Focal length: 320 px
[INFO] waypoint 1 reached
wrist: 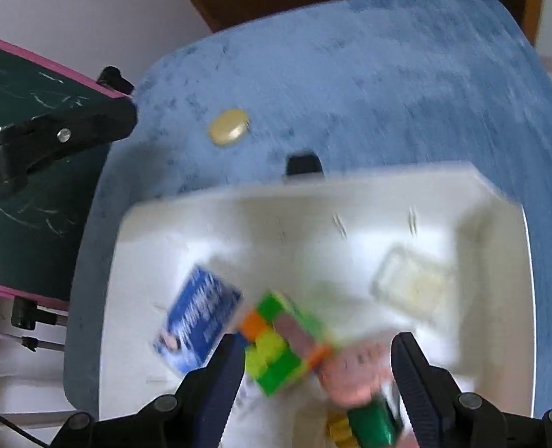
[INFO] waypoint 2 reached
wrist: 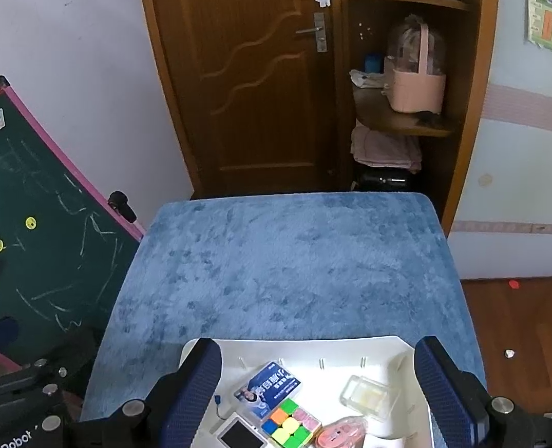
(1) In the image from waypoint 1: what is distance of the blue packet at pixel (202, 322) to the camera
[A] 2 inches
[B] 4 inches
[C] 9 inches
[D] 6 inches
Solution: C
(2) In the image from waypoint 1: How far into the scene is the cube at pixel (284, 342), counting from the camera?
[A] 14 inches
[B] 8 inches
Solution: B
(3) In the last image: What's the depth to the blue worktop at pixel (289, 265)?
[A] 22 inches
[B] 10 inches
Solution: A
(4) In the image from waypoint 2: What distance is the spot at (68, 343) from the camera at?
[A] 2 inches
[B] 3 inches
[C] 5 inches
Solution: C
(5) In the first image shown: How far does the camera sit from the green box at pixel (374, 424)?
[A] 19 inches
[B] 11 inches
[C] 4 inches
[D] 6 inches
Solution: D
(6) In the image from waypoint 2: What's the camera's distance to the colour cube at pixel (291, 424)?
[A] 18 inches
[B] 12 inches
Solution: B
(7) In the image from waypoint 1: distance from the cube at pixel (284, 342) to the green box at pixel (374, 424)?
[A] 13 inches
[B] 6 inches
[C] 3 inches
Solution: C
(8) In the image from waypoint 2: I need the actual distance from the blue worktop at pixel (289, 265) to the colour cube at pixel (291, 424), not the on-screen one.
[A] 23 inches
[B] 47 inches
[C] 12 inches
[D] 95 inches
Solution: C
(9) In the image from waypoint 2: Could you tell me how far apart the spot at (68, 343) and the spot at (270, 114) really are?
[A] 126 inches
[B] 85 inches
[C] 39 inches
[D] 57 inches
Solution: D
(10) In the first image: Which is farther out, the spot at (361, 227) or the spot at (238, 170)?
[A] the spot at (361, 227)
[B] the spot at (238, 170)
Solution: B
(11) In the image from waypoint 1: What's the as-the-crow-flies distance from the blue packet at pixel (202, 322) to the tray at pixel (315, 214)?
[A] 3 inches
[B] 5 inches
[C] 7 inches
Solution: B
